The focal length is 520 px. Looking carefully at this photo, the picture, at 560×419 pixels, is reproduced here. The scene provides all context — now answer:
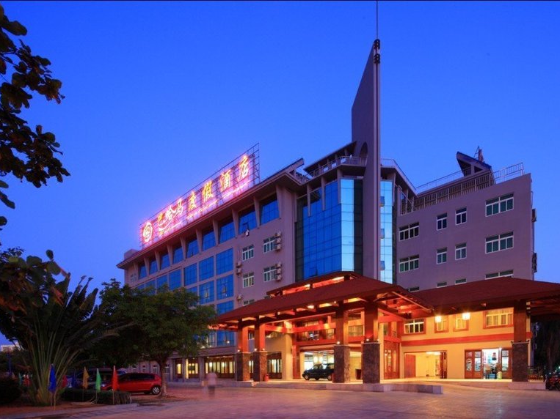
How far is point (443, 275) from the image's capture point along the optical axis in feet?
141

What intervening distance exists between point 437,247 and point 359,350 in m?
12.5

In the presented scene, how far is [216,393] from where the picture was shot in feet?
92.1

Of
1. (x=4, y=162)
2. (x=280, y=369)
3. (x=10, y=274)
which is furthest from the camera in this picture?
(x=280, y=369)

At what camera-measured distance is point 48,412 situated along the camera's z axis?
1776 centimetres

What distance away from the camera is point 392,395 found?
22526 millimetres

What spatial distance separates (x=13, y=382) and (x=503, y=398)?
1984 centimetres

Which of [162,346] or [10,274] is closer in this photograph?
[10,274]

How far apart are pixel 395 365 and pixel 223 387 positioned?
1261cm

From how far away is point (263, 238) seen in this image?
54.1m

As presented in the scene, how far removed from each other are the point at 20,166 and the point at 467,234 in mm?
39798

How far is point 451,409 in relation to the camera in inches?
655

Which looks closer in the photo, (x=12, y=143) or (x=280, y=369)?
(x=12, y=143)

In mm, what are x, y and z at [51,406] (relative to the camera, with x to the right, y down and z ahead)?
(-8496, 7338, 19122)

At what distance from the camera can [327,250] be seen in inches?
1885

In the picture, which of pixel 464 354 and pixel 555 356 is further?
pixel 555 356

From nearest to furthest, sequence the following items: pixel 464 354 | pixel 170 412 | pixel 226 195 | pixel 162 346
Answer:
pixel 170 412 → pixel 162 346 → pixel 464 354 → pixel 226 195

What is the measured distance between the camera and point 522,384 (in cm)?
2639

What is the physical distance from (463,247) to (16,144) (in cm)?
4022

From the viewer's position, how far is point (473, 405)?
1769cm

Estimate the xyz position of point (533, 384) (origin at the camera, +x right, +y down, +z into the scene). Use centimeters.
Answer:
(1294, 898, 2639)

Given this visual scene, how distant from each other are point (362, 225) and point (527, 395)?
84.6 ft

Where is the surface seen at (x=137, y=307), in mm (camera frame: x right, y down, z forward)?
(-6904, 4751, 25001)
